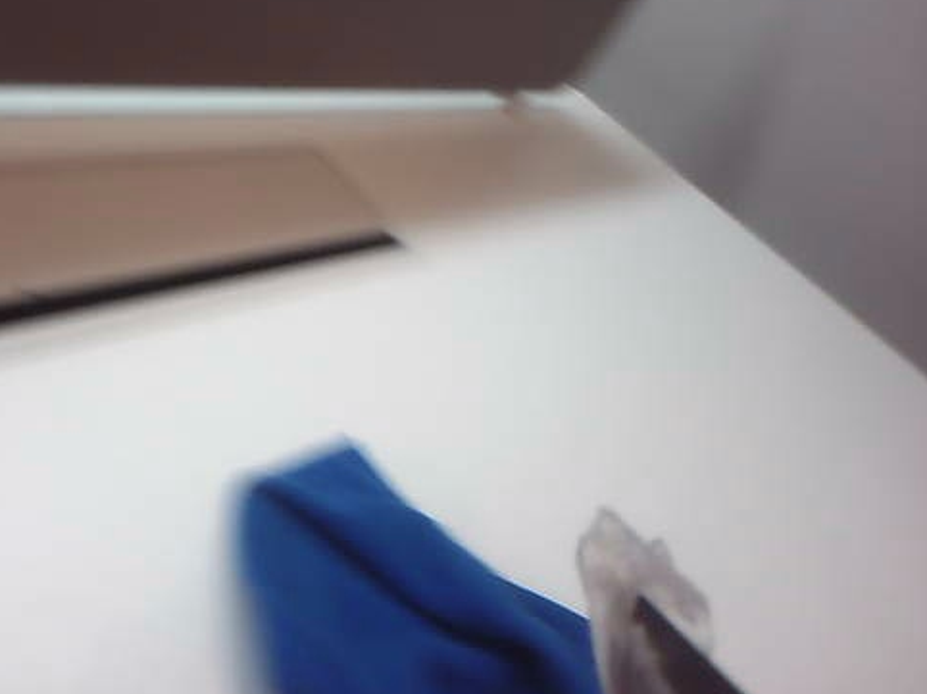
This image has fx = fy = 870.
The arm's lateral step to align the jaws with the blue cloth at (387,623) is 2.3cm to the right.
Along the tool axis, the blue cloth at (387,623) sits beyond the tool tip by 15.4cm.
